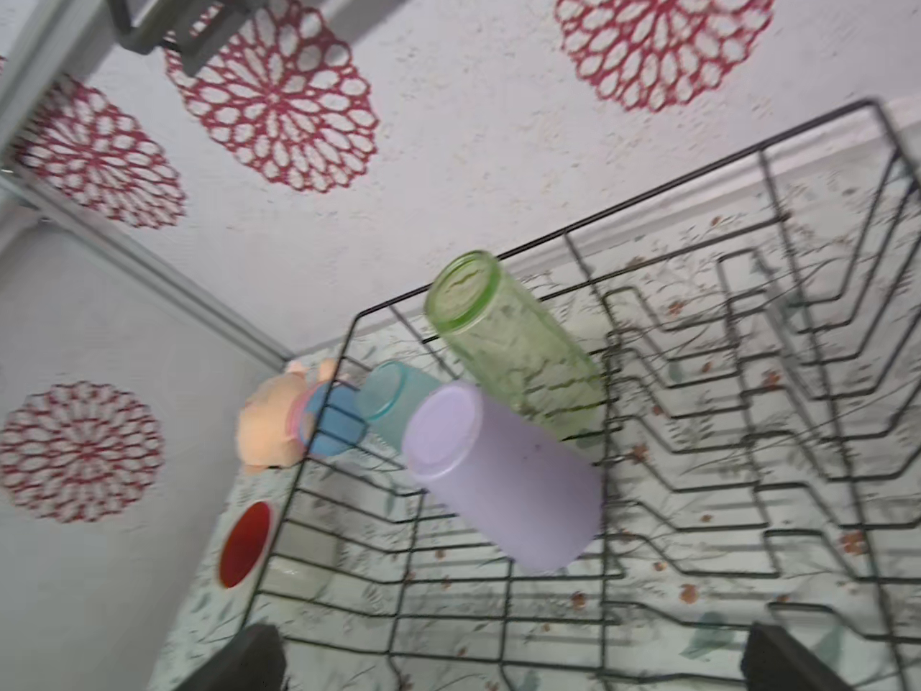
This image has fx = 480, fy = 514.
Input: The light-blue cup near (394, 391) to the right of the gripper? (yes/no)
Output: No
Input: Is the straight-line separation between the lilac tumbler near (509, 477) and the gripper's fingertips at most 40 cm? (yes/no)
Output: Yes
